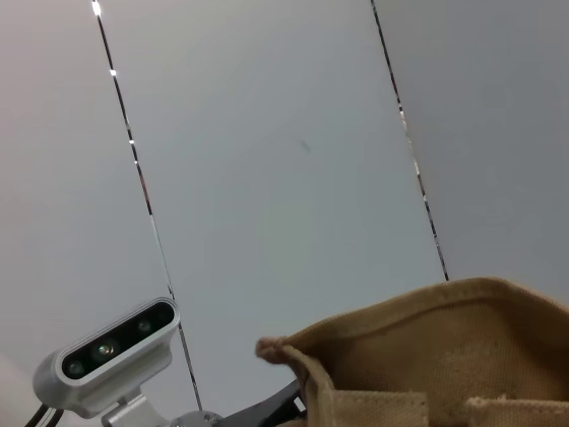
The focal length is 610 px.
Operator: Distance of point x=567, y=9 from the lens?
1: 322.7 cm 2: 68.8 cm 3: 115.2 cm 4: 192.8 cm
Robot: 2
Operator: Distance of point x=145, y=347 from the lens?
1: 39.2 cm 2: 18.6 cm 3: 82.4 cm 4: 173.3 cm
Robot: 1
Operator: Distance of point x=88, y=393 from the lens?
1: 77.5 cm 2: 53.7 cm 3: 37.3 cm 4: 25.9 cm
Robot: 3
Operator: Distance of point x=151, y=332 from the lens?
1: 18.7 cm 2: 8.9 cm 3: 83.9 cm 4: 39.7 cm
Robot: 4
Operator: Distance of point x=18, y=289 from the lens?
1: 127.2 cm 2: 50.8 cm 3: 80.4 cm
Robot: 3
Operator: Distance of point x=318, y=258 from the lens?
1: 51.5 cm 2: 16.1 cm 3: 28.8 cm 4: 92.1 cm
Robot: 4
